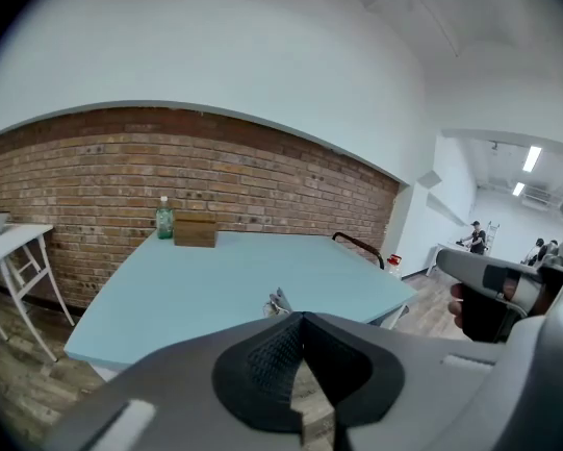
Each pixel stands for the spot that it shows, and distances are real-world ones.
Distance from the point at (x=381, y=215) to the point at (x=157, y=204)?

185.6 cm

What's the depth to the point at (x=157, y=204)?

78.0 cm

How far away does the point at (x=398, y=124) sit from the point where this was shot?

101.5 cm

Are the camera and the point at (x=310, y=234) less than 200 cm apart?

Yes

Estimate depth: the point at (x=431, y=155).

106.1 cm

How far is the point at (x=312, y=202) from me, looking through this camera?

111.9 cm

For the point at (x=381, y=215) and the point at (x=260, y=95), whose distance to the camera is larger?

The point at (x=381, y=215)

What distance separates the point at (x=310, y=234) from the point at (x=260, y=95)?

95.8 cm

